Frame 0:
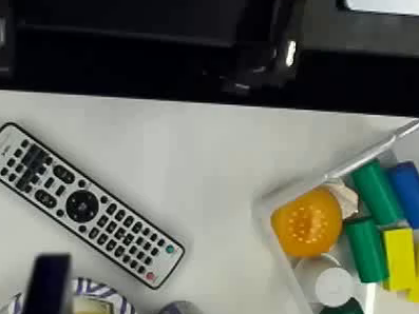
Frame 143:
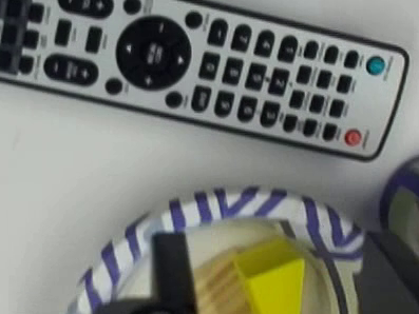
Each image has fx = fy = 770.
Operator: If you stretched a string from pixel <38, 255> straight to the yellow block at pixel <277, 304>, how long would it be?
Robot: 11.0 centimetres
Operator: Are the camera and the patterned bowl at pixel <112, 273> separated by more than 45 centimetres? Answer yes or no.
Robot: no
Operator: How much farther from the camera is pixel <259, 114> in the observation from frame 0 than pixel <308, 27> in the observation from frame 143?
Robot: 43.0 centimetres
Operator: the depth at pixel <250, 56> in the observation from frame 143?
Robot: 33.3 centimetres
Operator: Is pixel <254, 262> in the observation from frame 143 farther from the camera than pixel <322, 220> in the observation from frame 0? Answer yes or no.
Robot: no
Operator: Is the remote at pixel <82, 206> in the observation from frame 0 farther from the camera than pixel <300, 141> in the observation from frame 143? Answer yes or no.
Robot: yes
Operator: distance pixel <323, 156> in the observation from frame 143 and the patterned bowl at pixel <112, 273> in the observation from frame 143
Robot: 11.1 centimetres
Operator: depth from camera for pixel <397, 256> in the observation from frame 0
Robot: 79.4 centimetres
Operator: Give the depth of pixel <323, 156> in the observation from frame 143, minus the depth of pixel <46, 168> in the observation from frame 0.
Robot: -33.2 centimetres
